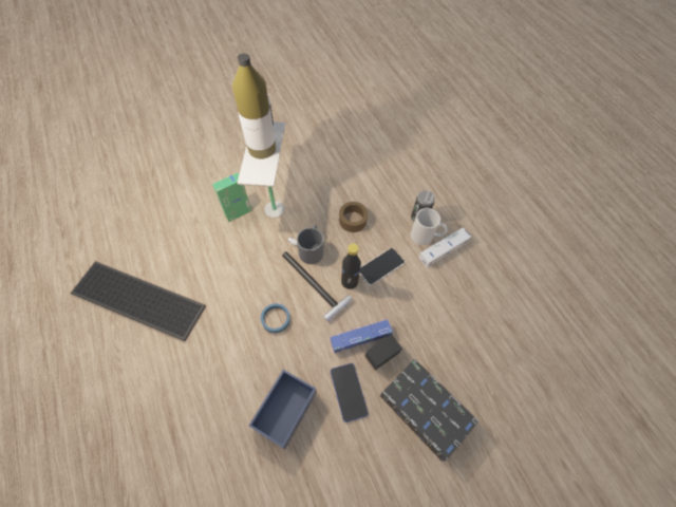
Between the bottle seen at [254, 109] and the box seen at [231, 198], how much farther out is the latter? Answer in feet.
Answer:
Approx. 1.1 feet.
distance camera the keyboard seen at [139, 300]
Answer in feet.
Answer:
Approx. 4.3 feet.
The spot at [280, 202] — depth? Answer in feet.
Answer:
Approx. 5.0 feet.
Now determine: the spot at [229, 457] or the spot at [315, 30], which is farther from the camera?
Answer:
The spot at [315, 30].
